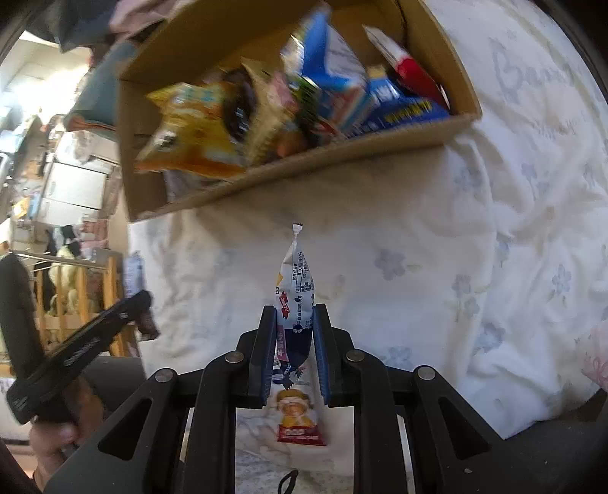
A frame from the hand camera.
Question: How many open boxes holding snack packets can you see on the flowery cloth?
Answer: Just one.

Question: From this vantage point, how far off is the spot at [304, 383]? (in m)
Answer: 0.16

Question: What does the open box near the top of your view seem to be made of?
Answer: It seems to be made of brown cardboard.

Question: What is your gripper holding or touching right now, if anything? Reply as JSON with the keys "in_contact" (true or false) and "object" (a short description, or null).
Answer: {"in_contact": true, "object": "slim packet with dark blue and white printing"}

